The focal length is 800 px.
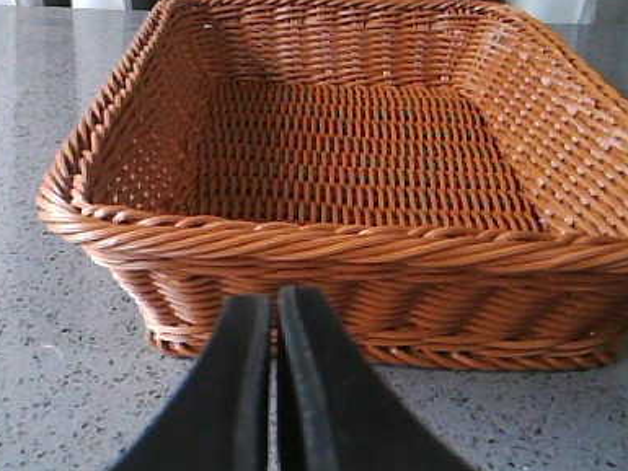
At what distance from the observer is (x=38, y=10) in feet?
2.36

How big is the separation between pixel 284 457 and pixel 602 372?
236 millimetres

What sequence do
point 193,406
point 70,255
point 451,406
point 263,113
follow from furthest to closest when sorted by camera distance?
point 263,113 → point 70,255 → point 451,406 → point 193,406

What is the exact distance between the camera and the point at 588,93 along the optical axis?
1.286 feet

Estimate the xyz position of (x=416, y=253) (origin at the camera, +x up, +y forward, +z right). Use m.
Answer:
(-0.005, 0.246, 0.031)

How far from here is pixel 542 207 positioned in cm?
39.0

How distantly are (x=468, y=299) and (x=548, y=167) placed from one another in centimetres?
15.5

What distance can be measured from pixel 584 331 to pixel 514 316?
0.101 ft

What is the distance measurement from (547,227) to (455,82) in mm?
192

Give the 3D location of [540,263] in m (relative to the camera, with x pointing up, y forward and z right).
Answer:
(-0.008, 0.248, 0.069)

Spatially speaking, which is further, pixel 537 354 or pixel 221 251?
pixel 537 354

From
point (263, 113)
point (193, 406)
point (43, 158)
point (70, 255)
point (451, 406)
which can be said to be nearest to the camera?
point (193, 406)

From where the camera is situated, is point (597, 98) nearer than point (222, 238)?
No

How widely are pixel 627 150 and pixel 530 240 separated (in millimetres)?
119

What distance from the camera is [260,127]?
0.47 meters

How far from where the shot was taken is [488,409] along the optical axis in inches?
11.30

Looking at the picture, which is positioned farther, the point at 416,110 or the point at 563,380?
the point at 416,110

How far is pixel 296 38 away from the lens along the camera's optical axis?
1.769 feet

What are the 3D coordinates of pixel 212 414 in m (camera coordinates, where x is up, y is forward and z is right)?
(-0.017, 0.080, -0.010)

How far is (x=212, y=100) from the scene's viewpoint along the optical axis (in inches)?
19.96

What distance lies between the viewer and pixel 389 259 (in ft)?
0.80

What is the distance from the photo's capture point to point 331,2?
1.750ft

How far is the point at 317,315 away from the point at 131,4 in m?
0.72
